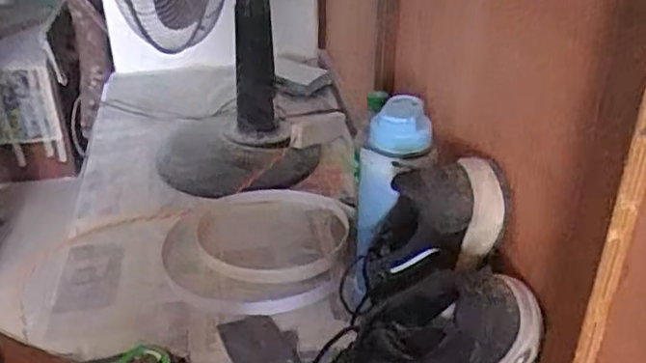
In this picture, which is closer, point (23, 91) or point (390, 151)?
point (390, 151)

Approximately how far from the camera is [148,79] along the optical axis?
4.991 ft

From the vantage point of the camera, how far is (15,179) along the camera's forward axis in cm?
258.3

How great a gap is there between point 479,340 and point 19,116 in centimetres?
233.9

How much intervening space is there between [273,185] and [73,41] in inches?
64.03

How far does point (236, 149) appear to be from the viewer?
1149 millimetres

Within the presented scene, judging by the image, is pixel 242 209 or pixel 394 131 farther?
pixel 242 209

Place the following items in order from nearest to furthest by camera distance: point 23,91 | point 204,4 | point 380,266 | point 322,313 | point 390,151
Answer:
point 380,266 < point 390,151 < point 322,313 < point 204,4 < point 23,91

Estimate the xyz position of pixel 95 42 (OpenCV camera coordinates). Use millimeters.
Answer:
(-793, -483, 2288)

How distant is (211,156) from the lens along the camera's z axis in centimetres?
116.5

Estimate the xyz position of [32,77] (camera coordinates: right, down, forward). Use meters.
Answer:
(-1.047, -0.373, 2.361)

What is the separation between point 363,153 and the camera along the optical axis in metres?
0.720

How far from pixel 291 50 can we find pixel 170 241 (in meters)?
0.838

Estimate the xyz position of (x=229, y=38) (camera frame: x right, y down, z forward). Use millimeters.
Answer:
(-170, -262, 1198)

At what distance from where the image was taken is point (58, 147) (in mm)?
2515

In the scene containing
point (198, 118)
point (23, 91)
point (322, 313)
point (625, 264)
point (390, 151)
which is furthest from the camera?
point (23, 91)

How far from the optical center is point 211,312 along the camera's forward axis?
83.3 centimetres

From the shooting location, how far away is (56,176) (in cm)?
255.8

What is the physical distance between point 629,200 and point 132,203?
2.765 feet

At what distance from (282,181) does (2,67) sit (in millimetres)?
1787

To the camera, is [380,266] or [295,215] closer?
[380,266]

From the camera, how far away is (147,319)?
0.842 m

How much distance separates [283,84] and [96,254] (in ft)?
1.886
